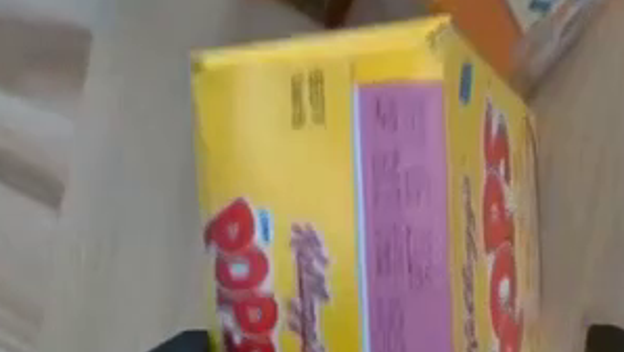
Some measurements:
### What is the depth value of the spot at pixel column 417, row 42? In cm, please. Tell me briefly.
The depth is 9.3 cm.

### How far is the spot at pixel column 411, row 168 to the spot at pixel column 568, row 275? In cm, please. Tell me briefly.
Roughly 13.0 cm.

### Can you estimate how far the spot at pixel column 275, row 302 is from the spot at pixel column 63, row 137? In cm, please. Tell me briefly.
I get 26.7 cm.

